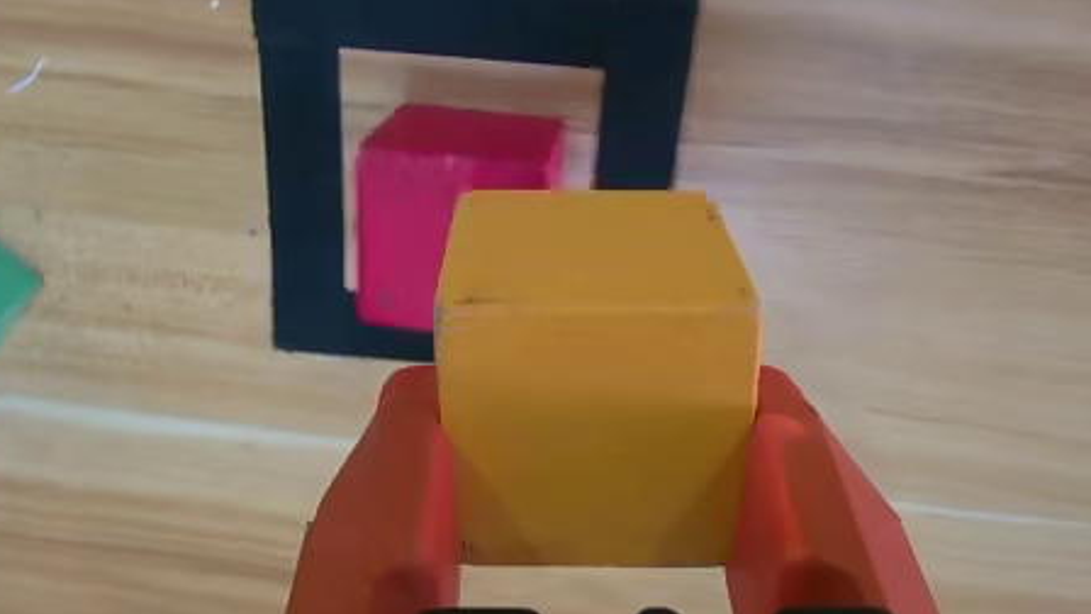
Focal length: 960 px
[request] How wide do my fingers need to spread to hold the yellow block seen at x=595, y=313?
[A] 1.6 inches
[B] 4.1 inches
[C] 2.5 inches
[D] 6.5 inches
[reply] A
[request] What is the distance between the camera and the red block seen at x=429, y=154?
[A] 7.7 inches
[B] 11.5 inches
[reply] A
